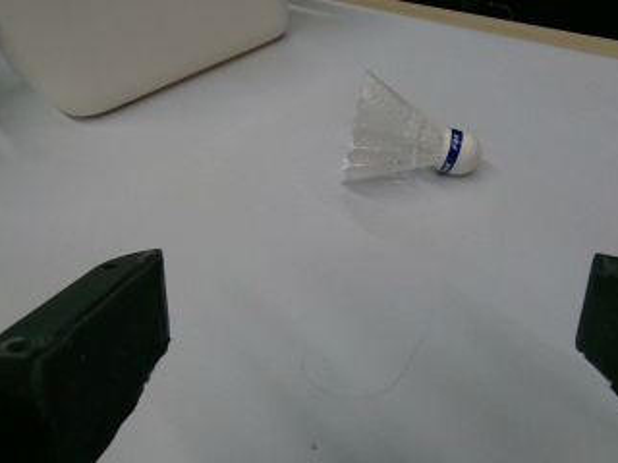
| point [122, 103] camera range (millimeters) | 364 |
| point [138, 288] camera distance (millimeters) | 79 |
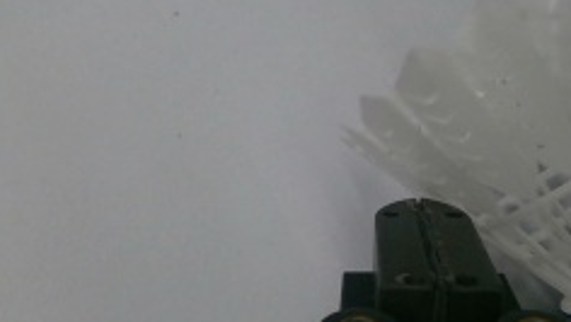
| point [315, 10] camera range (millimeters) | 158 |
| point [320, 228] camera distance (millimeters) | 129 |
